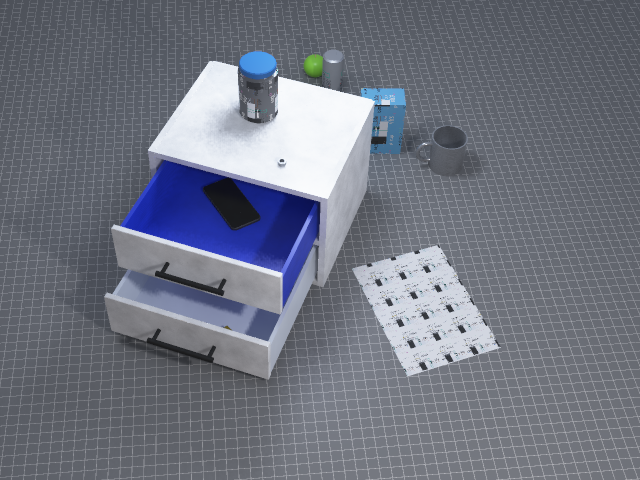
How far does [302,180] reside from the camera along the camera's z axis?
1.876 meters

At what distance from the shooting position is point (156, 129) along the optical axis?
2.365 meters

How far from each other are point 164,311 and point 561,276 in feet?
2.842

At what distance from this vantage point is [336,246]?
2067mm

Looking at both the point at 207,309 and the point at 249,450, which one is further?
the point at 207,309

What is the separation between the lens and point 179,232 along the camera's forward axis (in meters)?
1.944

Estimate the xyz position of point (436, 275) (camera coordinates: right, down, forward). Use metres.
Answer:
(0.253, 0.077, 2.077)

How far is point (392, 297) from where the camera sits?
2033 mm

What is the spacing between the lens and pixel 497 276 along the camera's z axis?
6.827 feet

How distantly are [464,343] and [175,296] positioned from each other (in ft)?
1.992

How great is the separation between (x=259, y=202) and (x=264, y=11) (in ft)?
2.974

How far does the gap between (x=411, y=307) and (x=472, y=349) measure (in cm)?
15.8

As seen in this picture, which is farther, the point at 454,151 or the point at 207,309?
the point at 454,151

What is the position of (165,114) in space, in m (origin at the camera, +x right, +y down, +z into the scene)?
(-0.389, -0.316, 2.404)

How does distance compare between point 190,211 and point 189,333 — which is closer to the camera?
point 189,333

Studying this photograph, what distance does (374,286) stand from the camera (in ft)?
6.731

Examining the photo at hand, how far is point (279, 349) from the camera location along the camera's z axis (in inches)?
74.75

